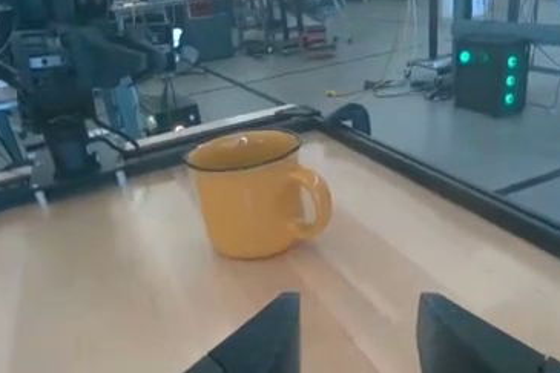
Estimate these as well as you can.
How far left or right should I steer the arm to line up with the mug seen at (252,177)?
0.060 metres to the left
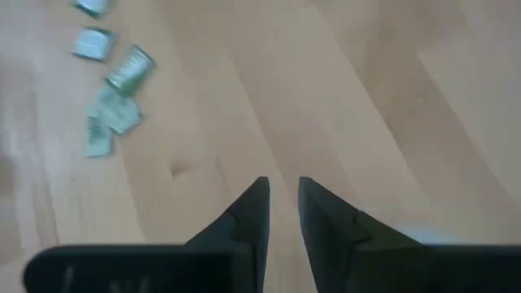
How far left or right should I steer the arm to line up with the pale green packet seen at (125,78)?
0.152 metres to the left
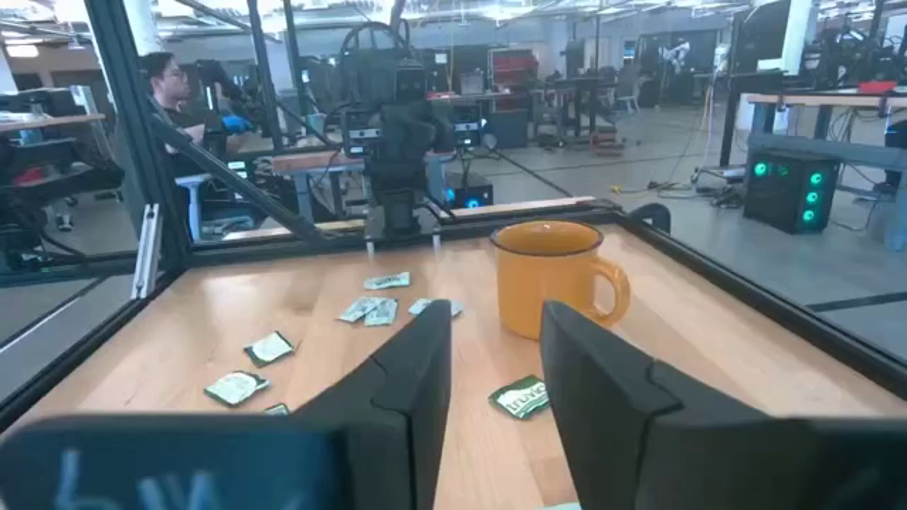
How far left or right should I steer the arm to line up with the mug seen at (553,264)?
0.081 metres to the right
